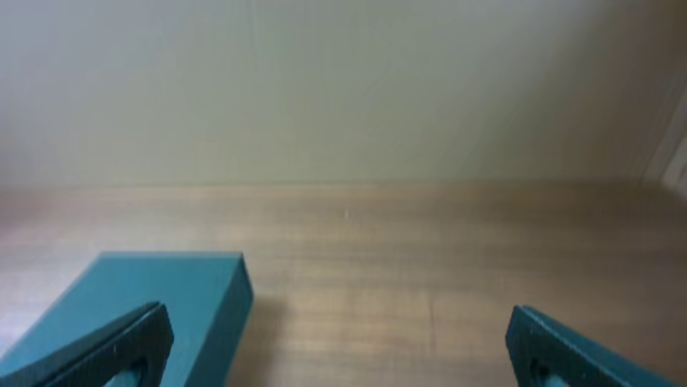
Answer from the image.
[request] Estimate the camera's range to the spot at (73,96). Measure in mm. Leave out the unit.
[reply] 676
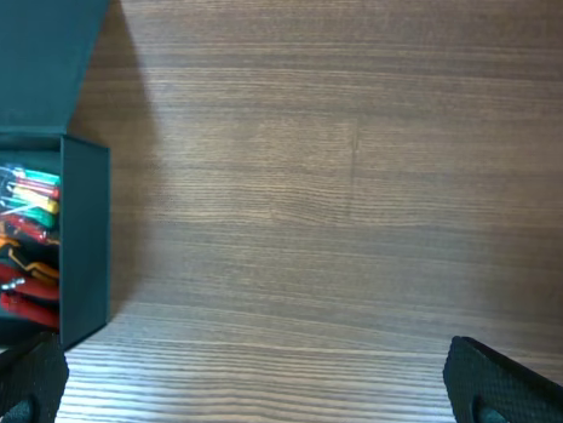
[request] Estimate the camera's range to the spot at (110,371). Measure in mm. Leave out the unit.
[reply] 386
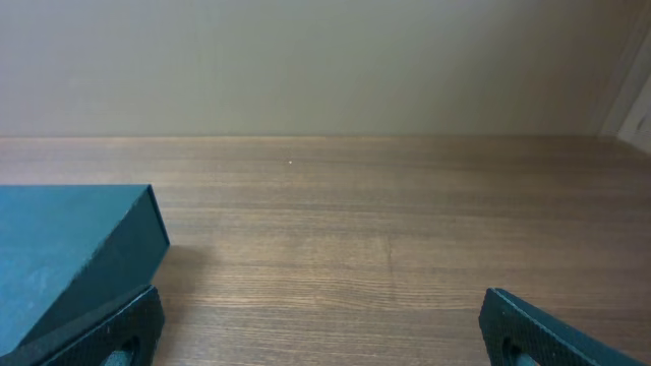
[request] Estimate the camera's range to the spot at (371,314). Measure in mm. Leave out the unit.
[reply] 295
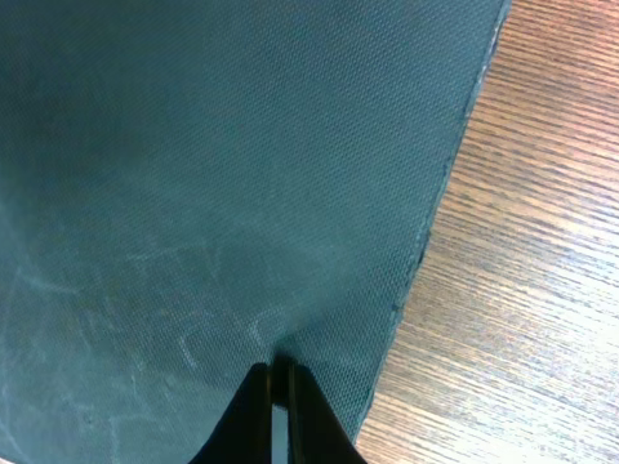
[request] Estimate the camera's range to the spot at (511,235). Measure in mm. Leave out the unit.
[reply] 167
